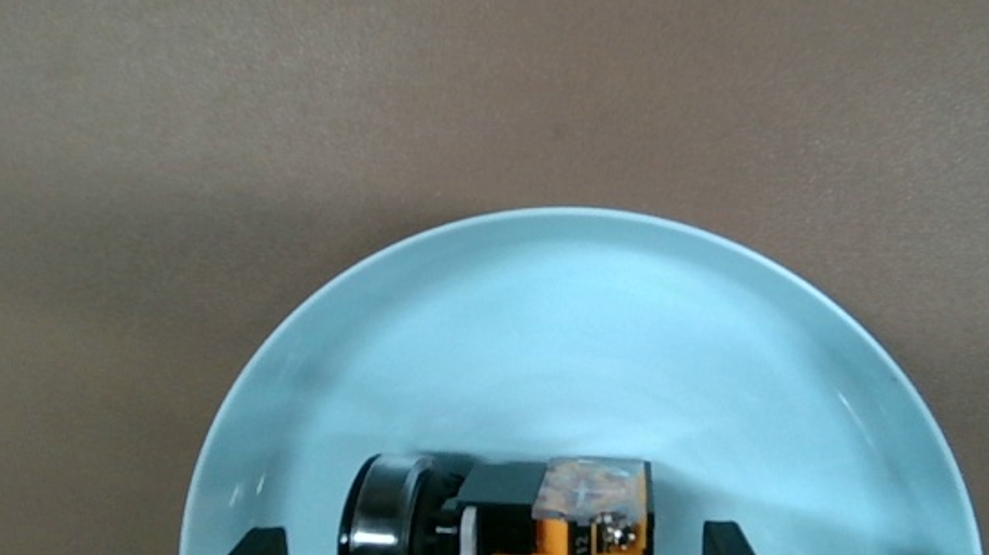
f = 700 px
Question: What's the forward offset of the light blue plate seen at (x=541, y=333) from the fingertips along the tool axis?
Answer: Roughly 0.011m.

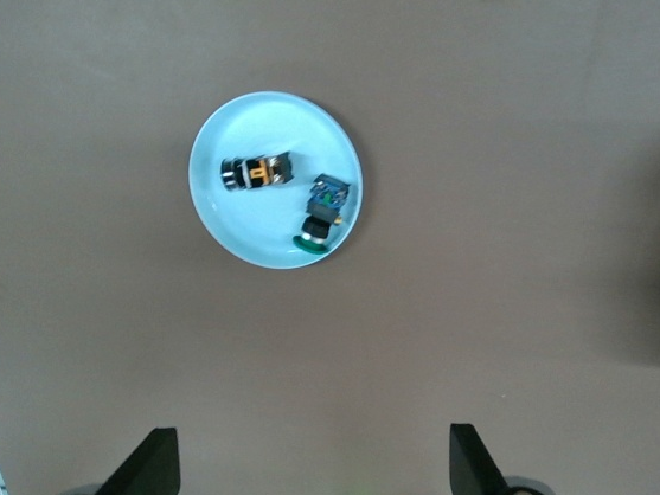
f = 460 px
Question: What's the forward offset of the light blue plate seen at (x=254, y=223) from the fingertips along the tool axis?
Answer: Roughly 0.354m.

